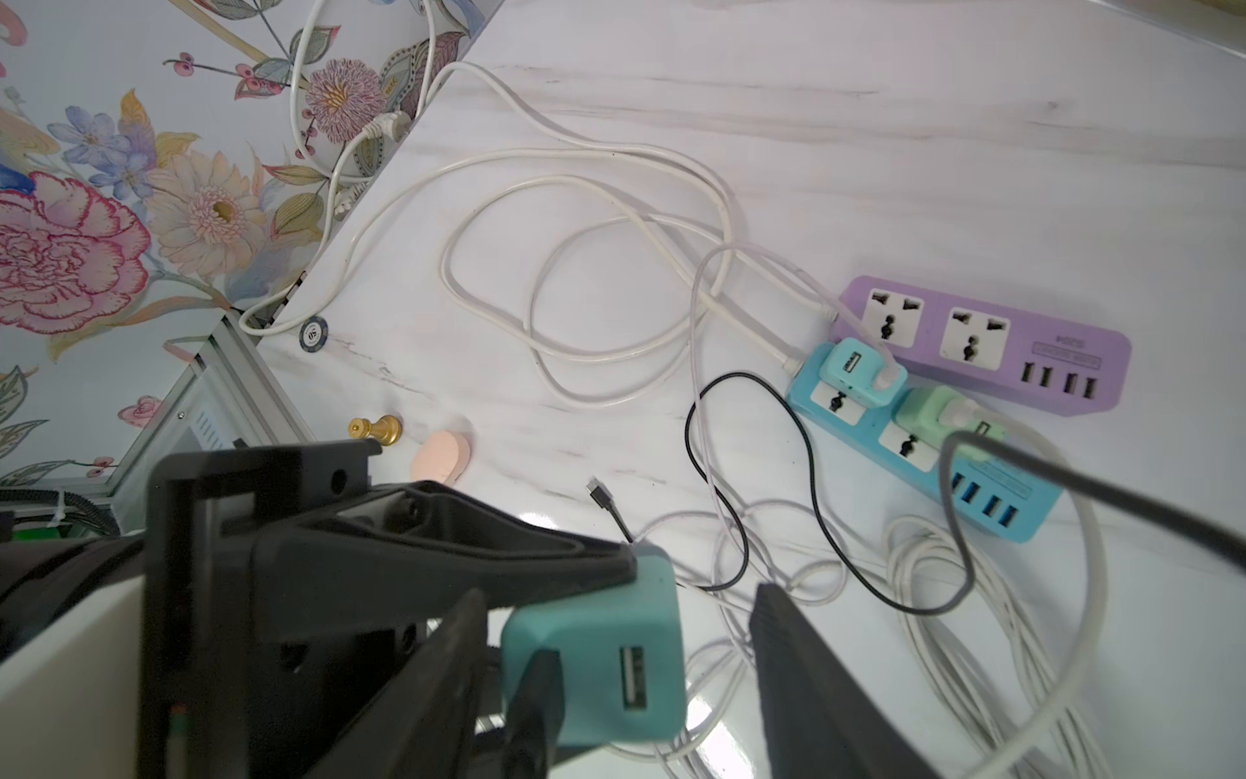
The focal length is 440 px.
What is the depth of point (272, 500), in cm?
10.4
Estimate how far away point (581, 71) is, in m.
0.448
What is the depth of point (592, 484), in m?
0.377
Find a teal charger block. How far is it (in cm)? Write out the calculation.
Location: (612, 634)
Endpoints: (501, 653), (681, 640)
Size in the image = √((681 − 501)² + (653 − 640)²) = 180 px
Physical size ≈ 3.9 cm
Depth = focal length × physical size ÷ size in the image = 440 × 3.9 ÷ 180 = 9.5 cm
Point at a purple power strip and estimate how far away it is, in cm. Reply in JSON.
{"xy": [1049, 363], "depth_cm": 27.2}
